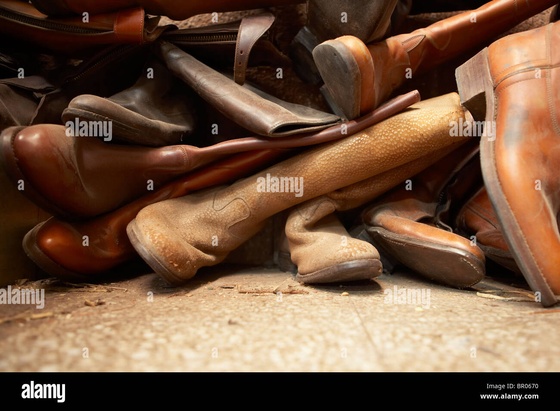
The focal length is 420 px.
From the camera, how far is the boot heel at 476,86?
43.6 cm.
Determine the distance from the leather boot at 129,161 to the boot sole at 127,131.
3.4 cm.
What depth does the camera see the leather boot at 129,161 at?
44.1 cm.
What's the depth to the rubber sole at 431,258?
42.9 cm.
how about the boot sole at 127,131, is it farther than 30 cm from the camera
Yes.
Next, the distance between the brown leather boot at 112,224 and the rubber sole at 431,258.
34.1 cm.
